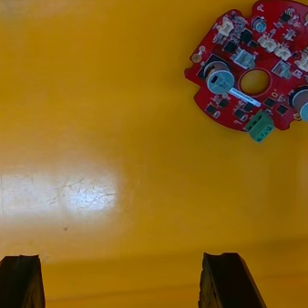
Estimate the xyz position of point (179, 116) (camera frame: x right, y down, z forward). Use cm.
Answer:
(1.7, -2.5, 24.5)

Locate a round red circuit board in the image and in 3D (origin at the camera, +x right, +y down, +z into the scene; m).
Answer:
(262, 78), at (0.070, -0.049, 0.232)

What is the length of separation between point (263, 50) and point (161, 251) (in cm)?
17.9

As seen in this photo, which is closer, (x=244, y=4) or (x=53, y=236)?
(x=244, y=4)

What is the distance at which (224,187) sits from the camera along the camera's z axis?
28.1cm

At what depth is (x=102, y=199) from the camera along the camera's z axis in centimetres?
27.4

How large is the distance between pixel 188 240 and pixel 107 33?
178mm

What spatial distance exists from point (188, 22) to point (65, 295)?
0.815 feet

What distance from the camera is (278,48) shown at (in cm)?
21.0

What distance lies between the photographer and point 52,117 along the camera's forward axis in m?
0.23

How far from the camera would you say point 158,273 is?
1.048ft

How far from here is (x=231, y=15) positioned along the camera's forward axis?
0.659 ft

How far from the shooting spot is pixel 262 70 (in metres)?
0.22

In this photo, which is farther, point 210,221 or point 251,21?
point 210,221

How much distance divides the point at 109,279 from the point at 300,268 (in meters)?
0.16

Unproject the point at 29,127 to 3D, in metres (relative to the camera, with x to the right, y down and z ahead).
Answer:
(-0.084, -0.018, 0.236)

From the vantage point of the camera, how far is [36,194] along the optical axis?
265 mm

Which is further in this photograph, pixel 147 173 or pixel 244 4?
pixel 147 173
